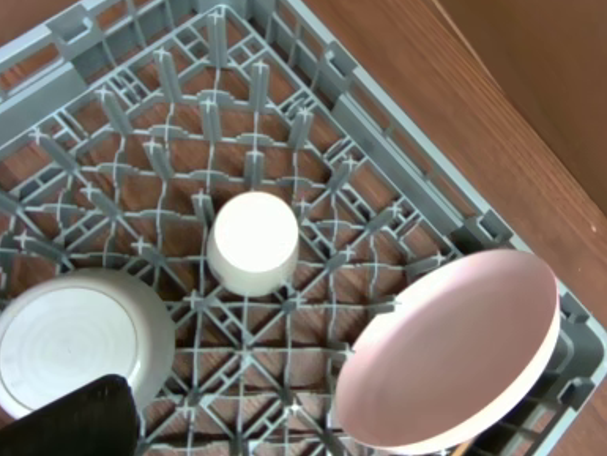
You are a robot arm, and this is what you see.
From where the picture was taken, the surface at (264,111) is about 49.0 cm away.
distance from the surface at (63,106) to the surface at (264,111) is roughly 16.6 cm
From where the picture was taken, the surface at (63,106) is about 46.5 cm away.
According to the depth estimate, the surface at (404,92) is 52.9 cm from the camera.
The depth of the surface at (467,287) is 40.9 cm.
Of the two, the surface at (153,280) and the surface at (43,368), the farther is the surface at (153,280).
